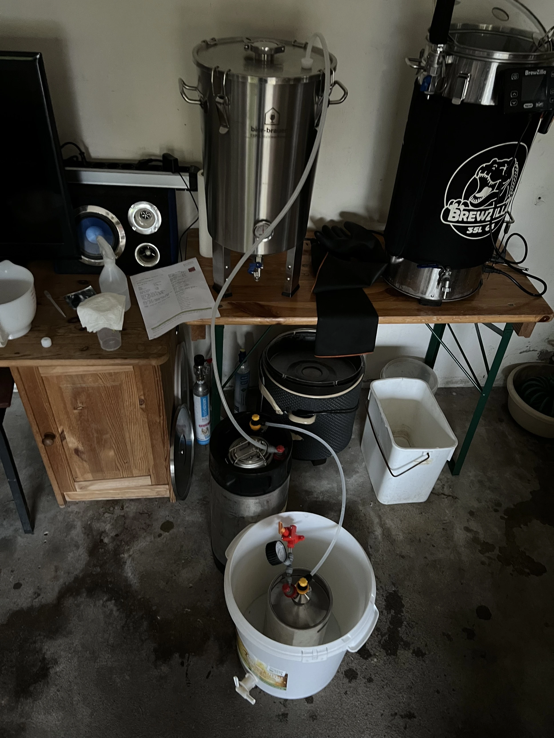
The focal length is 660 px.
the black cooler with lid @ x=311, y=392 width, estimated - 36 centimetres
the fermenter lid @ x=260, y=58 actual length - 33 centimetres
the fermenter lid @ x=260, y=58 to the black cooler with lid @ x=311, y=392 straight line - 97 centimetres
